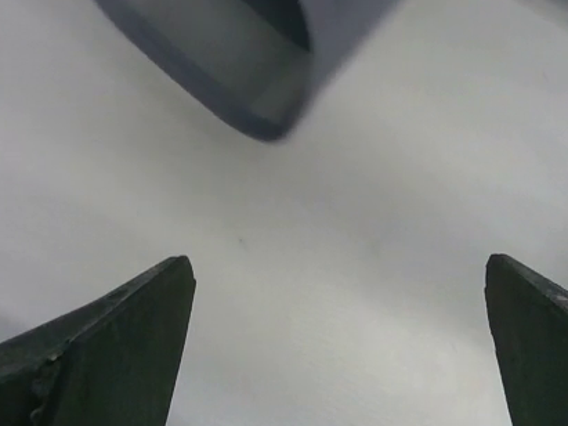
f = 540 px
Checking: how far is the spot at pixel 319,217 from my camera right now?
a: 0.473 meters b: 0.852 meters c: 1.535 meters d: 0.263 meters
a
What is the distance between the camera and the spot at pixel 364,316?
a: 0.458 meters b: 0.212 meters
a
What distance is the spot at pixel 177,141 from the camera at?
a: 0.299 meters b: 0.478 meters
b
What's the depth to the spot at pixel 293,338?
a: 0.449 meters b: 0.228 meters
a
Tell me how far into the scene the spot at pixel 326,311 sits, measured from the camera.
a: 0.456 meters b: 1.633 meters c: 0.698 meters d: 1.067 meters
a
